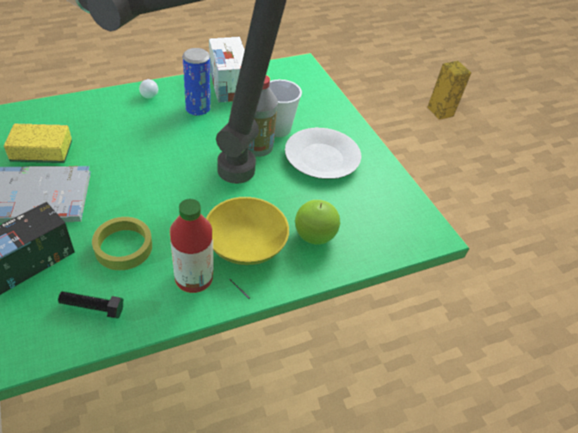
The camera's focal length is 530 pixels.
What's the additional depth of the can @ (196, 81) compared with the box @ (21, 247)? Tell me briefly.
About 29 cm further away.
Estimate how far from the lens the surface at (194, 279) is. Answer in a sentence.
I'd estimate 79 cm.
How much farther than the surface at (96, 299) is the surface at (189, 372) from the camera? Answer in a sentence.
The surface at (189, 372) is 94 cm farther back.
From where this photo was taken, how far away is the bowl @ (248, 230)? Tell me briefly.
Close to 91 cm.
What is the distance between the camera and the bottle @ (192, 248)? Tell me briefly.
74 cm from the camera.
